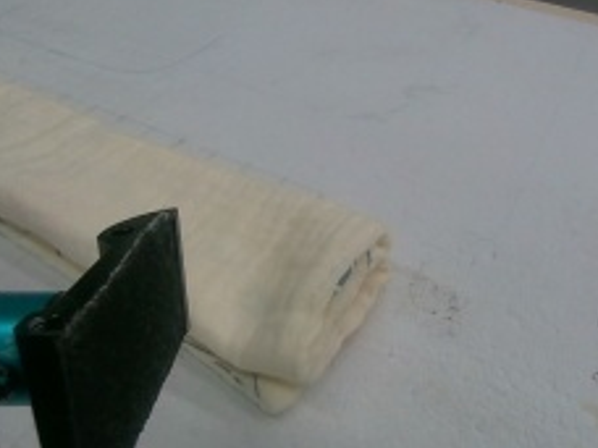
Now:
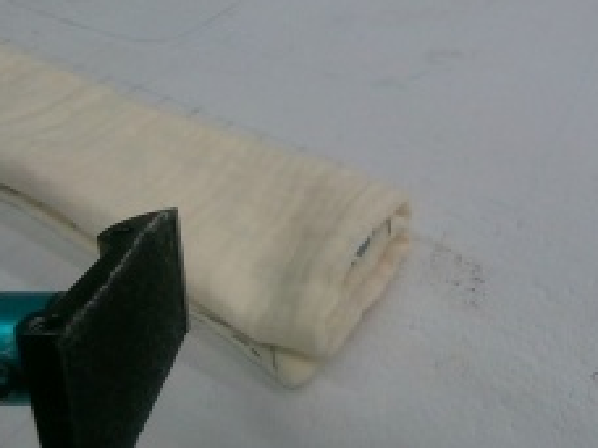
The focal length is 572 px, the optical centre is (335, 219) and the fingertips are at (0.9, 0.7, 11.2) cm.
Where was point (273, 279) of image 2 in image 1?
[257, 308]
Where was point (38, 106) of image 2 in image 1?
[26, 135]
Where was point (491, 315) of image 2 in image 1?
[467, 343]
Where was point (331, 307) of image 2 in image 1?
[314, 335]
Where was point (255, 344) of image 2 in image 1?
[238, 372]
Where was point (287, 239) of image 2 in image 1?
[270, 269]
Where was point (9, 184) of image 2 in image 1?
out of view
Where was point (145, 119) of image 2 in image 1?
[132, 149]
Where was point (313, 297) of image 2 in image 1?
[296, 325]
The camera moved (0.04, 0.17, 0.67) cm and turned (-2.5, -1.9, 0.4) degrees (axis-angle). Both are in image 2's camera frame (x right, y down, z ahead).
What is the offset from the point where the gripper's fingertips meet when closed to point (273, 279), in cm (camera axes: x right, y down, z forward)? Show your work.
Match in image 1: (257, 308)
Lens distortion: small
Corrected for the turn = (257, 308) rotated by (2.5, 1.9, -0.4) degrees = (277, 283)
Disparity in x = 277 - 273 = 4 px, too small to triangulate
Depth ≈ 17.3 cm
Right of the camera = (x - centre x) × depth / focal length = (273 - 335) × 17.3 / 572 = -1.9 cm
Down from the camera = (y - centre y) × depth / focal length = (279 - 219) × 17.3 / 572 = 1.8 cm
From the fingertips = (right, down, depth) - fingertips = (-1.9, 1.8, 17.3) - (0.9, 0.7, 11.2) = (-2.8, 1.1, 6.1) cm
Between the fingers? no
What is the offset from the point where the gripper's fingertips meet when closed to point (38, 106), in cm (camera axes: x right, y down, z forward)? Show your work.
Match in image 1: (26, 135)
Lens distortion: small
Corrected for the turn = (26, 135) rotated by (2.5, 1.9, -0.4) degrees = (47, 113)
Disparity in x = 47 - 38 = 9 px, too small to triangulate
Depth ≈ 23.6 cm
Right of the camera = (x - centre x) × depth / focal length = (38 - 335) × 23.6 / 572 = -12.3 cm
Down from the camera = (y - centre y) × depth / focal length = (106 - 219) × 23.6 / 572 = -4.7 cm
From the fingertips = (right, down, depth) - fingertips = (-12.3, -4.7, 23.6) - (0.9, 0.7, 11.2) = (-13.2, -5.4, 12.4) cm
Between the fingers? no
